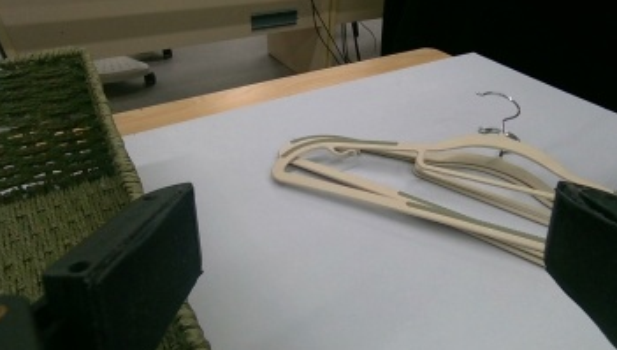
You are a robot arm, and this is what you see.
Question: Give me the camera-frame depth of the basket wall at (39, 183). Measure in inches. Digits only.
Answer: 13.7

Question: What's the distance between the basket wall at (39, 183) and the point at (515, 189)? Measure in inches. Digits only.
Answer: 17.6

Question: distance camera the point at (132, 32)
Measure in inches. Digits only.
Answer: 53.7

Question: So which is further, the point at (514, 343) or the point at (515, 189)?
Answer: point at (515, 189)

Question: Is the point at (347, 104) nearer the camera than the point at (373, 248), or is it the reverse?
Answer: point at (373, 248)

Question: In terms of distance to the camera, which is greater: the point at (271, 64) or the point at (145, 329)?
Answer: point at (271, 64)

